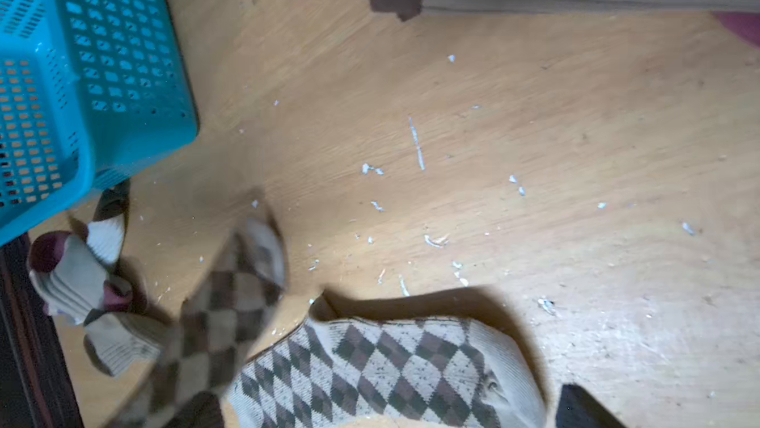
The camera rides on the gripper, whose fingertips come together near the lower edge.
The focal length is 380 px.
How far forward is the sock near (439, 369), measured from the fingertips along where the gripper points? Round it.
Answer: 4 inches
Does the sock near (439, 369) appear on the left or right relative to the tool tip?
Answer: right
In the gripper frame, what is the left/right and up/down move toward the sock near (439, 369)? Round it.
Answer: 2 inches right / 5 inches down
